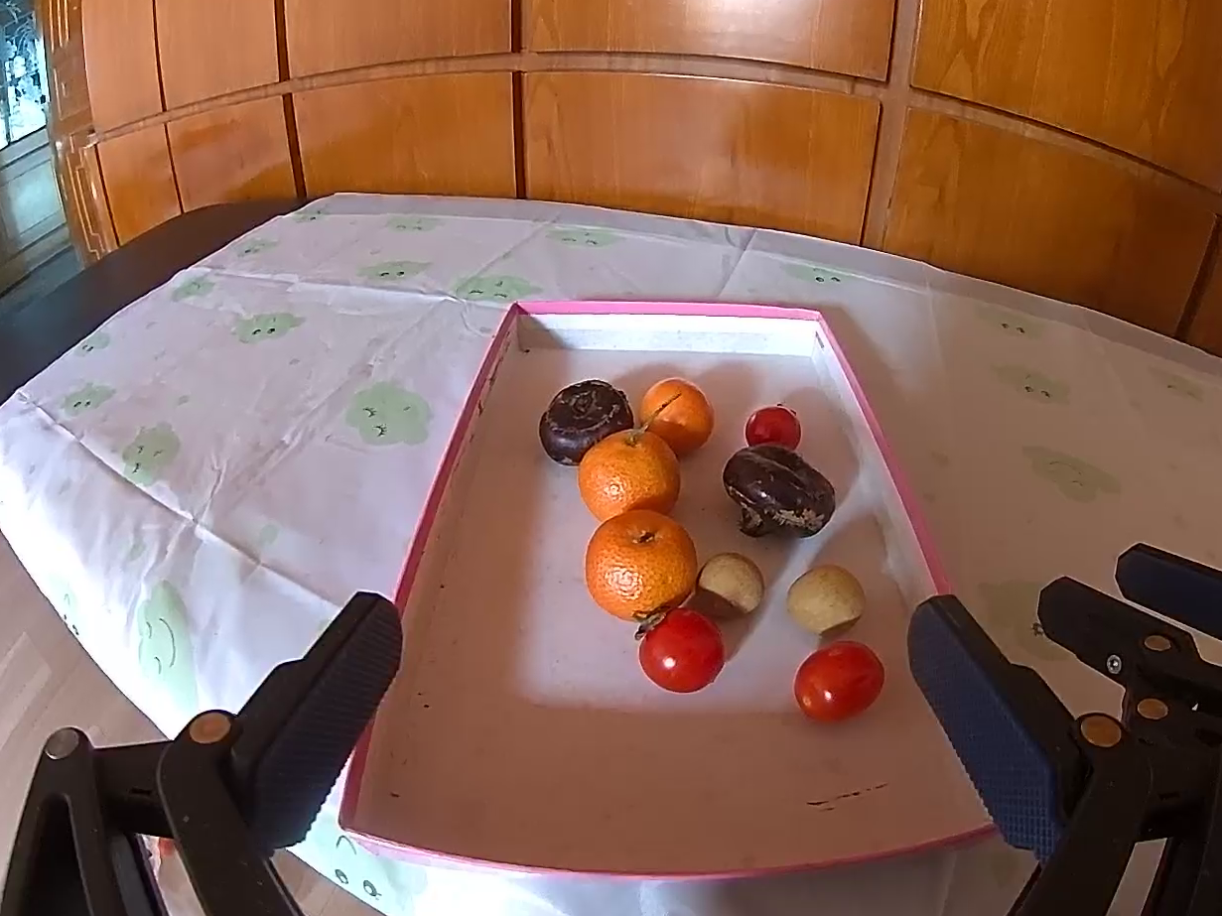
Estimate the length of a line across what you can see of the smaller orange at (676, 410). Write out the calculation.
Physical span ≈ 3.4 cm
Endpoints: (651, 388), (708, 438)
Apparent span = √((708 − 651)² + (438 − 388)²) = 76 px
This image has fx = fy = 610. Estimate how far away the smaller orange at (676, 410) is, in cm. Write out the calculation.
Distance = focal length × physical span / apparent span = 610 × 3.4 / 76 = 27.3 cm
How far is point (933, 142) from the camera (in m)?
0.483
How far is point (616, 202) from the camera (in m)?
0.617
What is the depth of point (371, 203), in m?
0.628
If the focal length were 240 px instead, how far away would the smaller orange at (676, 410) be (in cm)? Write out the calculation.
Distance = focal length × physical span / apparent span = 240 × 3.4 / 76 = 10.7 cm
